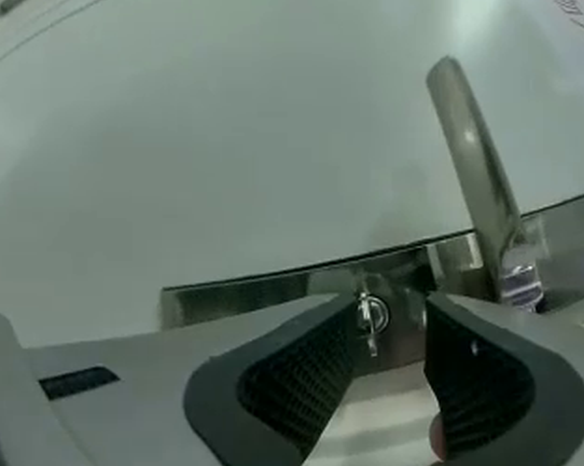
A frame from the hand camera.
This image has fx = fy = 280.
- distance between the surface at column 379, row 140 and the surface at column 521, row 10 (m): 0.251
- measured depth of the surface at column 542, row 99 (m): 0.160
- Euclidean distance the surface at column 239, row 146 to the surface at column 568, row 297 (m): 0.258
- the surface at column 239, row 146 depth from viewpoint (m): 0.214
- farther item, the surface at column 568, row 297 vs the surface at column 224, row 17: surface at column 224, row 17
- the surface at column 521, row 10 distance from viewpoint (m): 0.177
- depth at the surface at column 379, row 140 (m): 0.189
